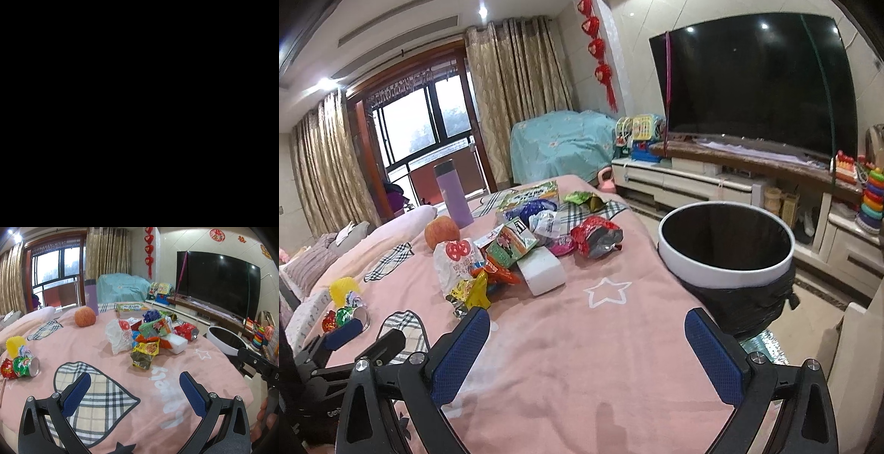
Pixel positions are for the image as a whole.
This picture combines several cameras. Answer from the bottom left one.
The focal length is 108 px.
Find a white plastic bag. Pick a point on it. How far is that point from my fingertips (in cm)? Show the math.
Where the fingertips would meet: pixel (133, 370), depth ≈ 13.1 cm
White plastic bag: pixel (118, 335), depth ≈ 26.5 cm
Ahead = object depth - fingertip depth = 26.5 - 13.1 = 13.4 cm
Right of the fingertips ≈ -3.7 cm
Down from the fingertips ≈ -5.2 cm
Distance = √(ahead² + right² + down²) = √(13.4² + (-3.7)² + (-5.2)²) = 14.8 cm
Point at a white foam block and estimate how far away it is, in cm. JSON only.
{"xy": [176, 343], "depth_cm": 25.9}
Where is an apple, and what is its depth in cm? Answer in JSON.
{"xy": [85, 316], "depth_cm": 39.4}
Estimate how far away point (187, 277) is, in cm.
115.6
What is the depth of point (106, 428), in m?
0.12
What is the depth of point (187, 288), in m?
1.25
